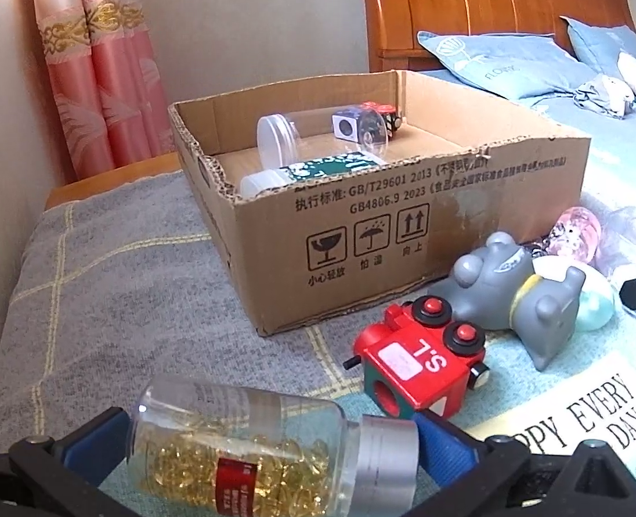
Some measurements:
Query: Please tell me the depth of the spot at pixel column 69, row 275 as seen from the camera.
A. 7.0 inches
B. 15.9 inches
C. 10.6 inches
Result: C
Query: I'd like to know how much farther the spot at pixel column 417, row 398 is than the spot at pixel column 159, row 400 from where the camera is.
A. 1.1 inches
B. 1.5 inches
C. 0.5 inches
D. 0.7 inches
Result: B
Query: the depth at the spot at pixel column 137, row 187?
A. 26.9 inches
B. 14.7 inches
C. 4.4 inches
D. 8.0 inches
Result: B
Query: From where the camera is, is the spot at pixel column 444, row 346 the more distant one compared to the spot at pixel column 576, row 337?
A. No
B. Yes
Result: A
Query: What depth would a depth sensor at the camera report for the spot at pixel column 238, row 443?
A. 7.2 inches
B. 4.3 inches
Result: B
